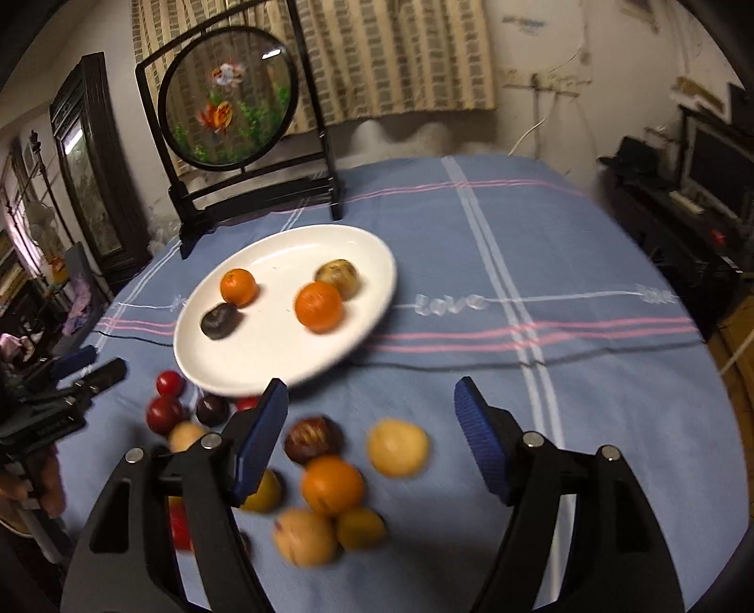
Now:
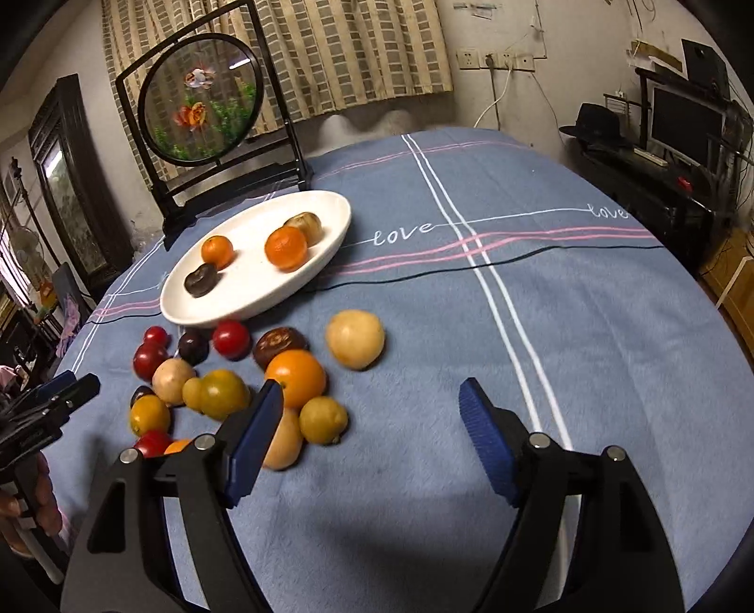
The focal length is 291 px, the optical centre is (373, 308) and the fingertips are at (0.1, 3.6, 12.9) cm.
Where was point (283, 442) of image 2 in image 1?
[317, 546]
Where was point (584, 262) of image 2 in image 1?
[631, 371]
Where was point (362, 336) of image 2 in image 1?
[406, 454]
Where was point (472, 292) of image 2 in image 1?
[520, 399]
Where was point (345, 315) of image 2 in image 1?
[389, 427]
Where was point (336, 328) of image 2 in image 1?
[378, 440]
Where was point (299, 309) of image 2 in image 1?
[332, 386]
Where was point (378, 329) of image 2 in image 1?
[424, 445]
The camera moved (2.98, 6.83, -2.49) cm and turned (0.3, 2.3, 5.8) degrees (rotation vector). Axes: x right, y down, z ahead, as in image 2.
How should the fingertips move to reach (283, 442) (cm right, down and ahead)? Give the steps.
In image 1: (317, 546)
Lens distortion: too large to triangulate
Estimated depth ≈ 14.1 cm
Right of the camera ≈ -4.9 cm
Down from the camera ≈ 7.3 cm
Offset = (right, down, depth) − fingertips = (-4.9, 7.3, 14.1) − (0.1, 3.6, 12.9) = (-5.0, 3.7, 1.2) cm
Between the fingers? no
